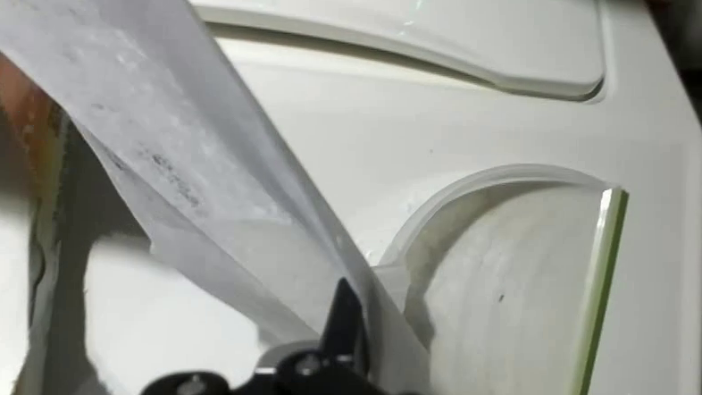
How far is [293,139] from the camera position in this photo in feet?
1.245

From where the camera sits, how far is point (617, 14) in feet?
1.689

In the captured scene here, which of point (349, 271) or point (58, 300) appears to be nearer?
point (349, 271)

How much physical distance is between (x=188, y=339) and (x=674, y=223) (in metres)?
0.338

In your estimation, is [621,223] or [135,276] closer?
[135,276]

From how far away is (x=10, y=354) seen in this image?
0.321 m

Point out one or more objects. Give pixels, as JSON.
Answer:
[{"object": "limp white paper", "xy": [170, 102]}]

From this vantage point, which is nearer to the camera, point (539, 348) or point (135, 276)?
point (135, 276)

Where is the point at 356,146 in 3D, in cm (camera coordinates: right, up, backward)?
(0.4, 3.0, -38.8)

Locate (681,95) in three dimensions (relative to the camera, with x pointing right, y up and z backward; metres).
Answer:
(0.250, 0.078, -0.477)

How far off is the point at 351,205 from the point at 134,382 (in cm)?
14.8

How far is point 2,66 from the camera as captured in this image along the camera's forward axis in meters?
0.218

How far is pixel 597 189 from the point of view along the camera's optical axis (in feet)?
1.420

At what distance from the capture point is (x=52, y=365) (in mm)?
338

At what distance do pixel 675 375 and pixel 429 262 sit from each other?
210mm

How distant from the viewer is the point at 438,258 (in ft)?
1.302

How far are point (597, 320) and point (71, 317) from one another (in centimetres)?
31.8

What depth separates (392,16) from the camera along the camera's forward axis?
409 millimetres
